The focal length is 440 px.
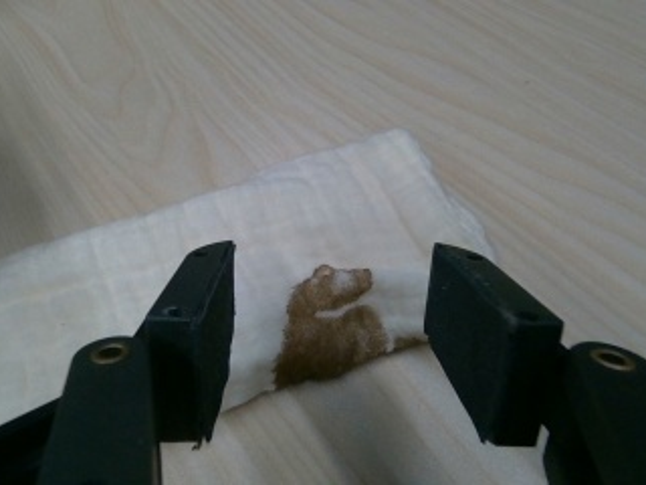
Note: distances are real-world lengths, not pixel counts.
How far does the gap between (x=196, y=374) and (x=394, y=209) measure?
0.113m

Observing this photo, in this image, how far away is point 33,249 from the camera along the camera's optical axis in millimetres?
156

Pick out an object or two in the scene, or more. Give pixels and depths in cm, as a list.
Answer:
- cloth (63, 294): 14.7 cm

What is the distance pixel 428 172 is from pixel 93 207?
132mm

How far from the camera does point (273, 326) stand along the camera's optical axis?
142mm

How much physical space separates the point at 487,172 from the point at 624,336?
0.071 m

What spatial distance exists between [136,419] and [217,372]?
0.027 meters

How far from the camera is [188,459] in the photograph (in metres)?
0.121

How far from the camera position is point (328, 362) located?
13.4 cm

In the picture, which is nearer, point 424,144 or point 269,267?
point 269,267

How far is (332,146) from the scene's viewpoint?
182mm

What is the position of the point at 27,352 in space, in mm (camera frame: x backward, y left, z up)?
(-136, 97, -36)

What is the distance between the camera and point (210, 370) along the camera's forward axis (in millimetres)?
74

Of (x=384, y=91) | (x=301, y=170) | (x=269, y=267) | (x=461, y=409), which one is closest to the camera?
(x=461, y=409)

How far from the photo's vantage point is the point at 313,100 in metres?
0.197

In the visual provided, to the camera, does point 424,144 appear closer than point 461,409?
No

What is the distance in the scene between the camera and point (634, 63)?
20.8 cm

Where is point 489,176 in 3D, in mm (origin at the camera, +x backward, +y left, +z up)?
(-174, -64, 25)
